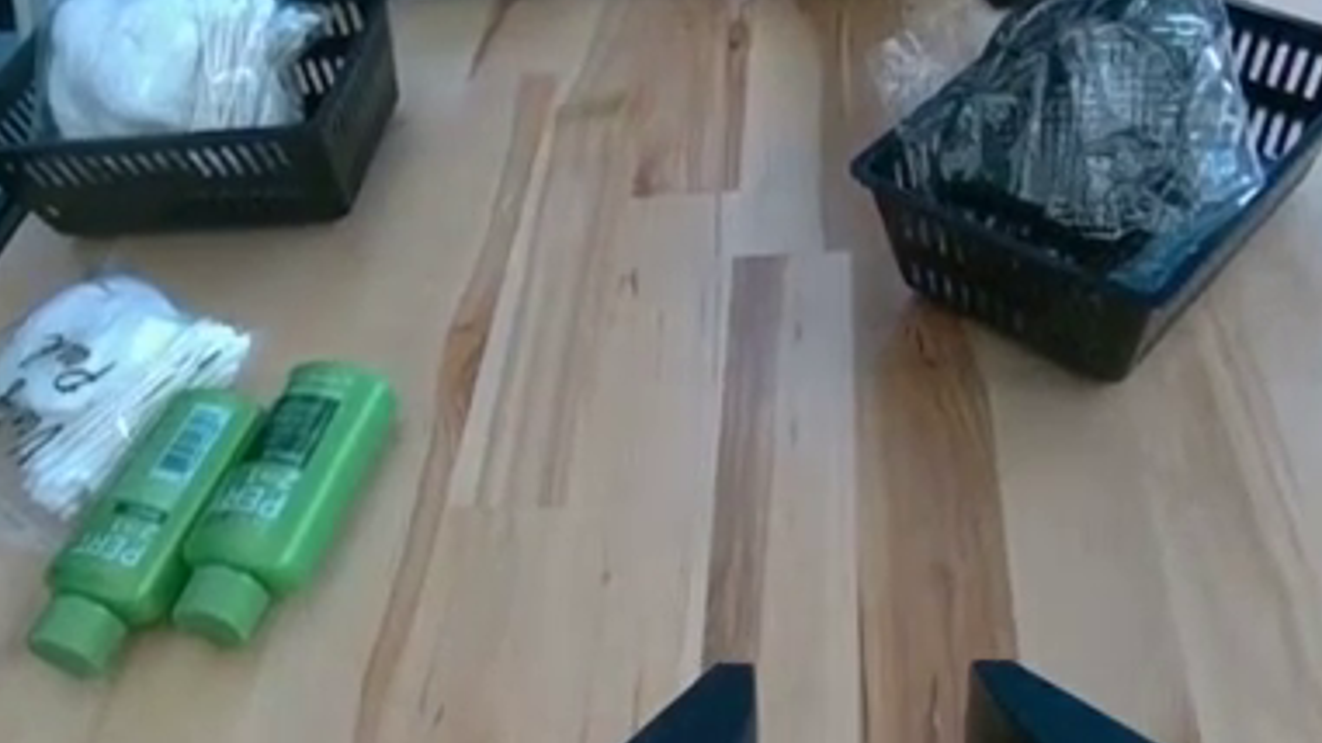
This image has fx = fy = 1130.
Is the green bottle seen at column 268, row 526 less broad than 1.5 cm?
No
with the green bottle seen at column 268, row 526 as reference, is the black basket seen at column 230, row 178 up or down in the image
Up
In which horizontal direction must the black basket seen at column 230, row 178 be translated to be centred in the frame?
Right
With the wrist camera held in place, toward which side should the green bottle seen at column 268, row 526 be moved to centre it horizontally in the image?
Right
